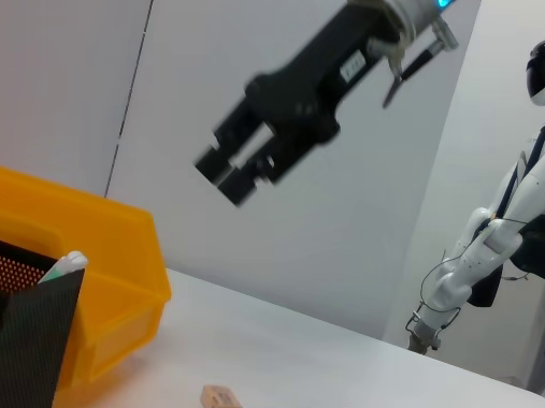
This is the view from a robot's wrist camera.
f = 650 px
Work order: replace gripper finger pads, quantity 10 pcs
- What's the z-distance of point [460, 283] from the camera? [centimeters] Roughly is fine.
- Close to 187 centimetres.
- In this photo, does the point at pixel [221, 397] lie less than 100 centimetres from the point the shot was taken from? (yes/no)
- yes
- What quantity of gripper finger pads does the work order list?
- The work order lists 10 pcs.
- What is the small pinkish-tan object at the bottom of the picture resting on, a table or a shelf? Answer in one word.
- Table
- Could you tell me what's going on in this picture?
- A dark robot gripper hangs over a white surface beside an orange-yellow bin, with another white robot arm in the background at the right.
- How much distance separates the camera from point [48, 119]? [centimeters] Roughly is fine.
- Somewhere near 72 centimetres.
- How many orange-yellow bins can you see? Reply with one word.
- One
